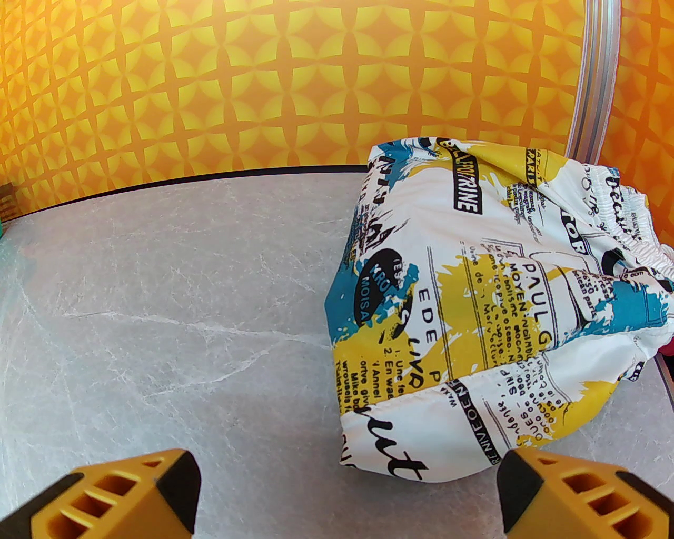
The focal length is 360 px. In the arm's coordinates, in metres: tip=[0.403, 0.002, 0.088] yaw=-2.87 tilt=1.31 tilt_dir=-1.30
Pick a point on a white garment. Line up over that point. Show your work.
White garment: pixel (489, 315)
Where the gripper would land: (344, 514)
Error right in the image ≈ 0.067 m
Error up in the image ≈ 0.070 m
Image right, in the arm's axes = (cos(yaw), sin(yaw)) = (cos(-2.87), sin(-2.87)) = (-0.963, -0.268)
Image up, in the arm's axes = (-sin(yaw), cos(yaw)) = (0.268, -0.963)
Move = error right × image right + error up × image up = 0.067 × (-0.963, -0.268) + 0.070 × (0.268, -0.963) = (-0.046, -0.085) m
Goal = tip + move = (0.403, 0.002) + (-0.046, -0.085) = (0.357, -0.083) m
Length of the move = √((-0.046)² + (-0.085)²) = 0.097 m
Lined up to begin with (within 0.02 m)? 0.097 ≥ 0.02, so no
